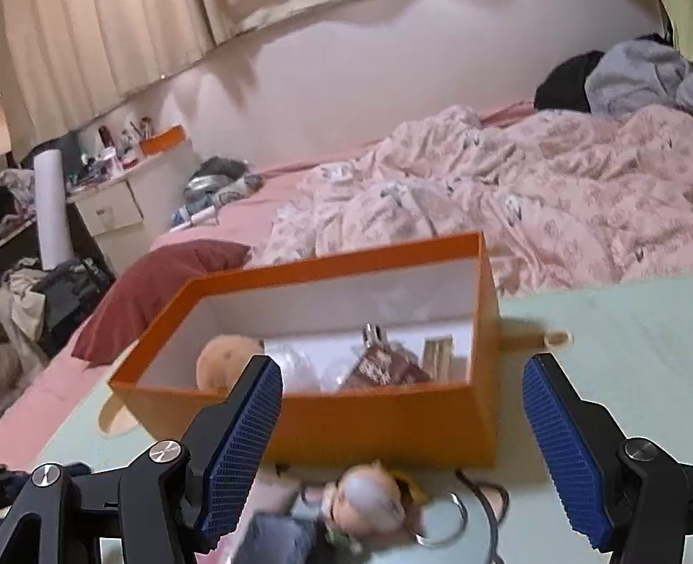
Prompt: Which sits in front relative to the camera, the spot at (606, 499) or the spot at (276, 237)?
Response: the spot at (606, 499)

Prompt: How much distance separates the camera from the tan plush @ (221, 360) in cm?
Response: about 31.1 cm

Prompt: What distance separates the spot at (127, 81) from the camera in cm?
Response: about 157.4 cm

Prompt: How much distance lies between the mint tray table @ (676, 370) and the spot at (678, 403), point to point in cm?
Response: about 2.5 cm

